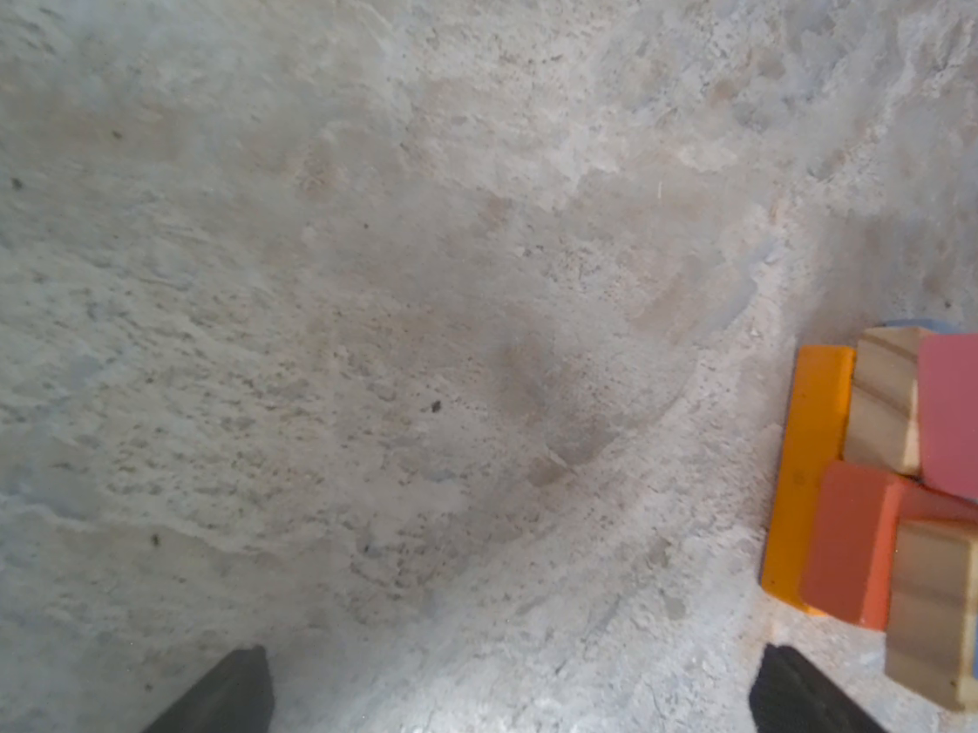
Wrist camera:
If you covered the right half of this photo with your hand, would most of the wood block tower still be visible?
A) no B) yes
A) no
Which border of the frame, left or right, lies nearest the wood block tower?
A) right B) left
A) right
